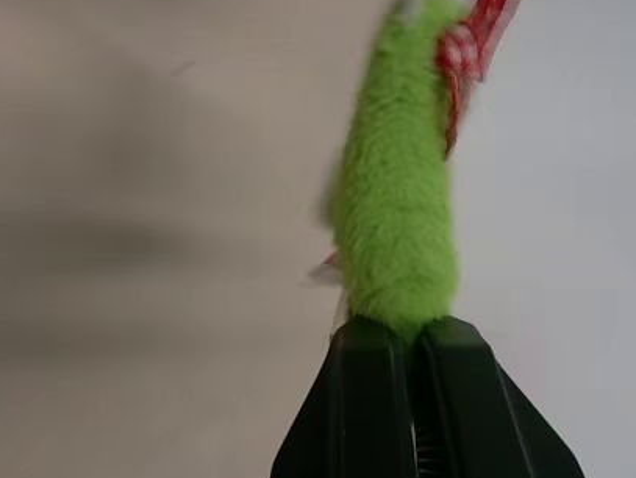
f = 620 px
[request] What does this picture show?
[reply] A black gripper holds a fuzzy lime-green plush item with a red-and-white patterned piece of fabric, against a blurry beige and pale grey background.
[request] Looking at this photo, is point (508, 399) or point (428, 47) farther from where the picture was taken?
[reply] point (428, 47)
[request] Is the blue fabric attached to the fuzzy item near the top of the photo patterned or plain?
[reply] The fabric isn't blue; it is red and white, and it is patterned.
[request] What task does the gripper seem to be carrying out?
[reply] Gripping a fuzzy green plush item
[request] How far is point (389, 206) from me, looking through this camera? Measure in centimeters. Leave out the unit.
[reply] 9.7
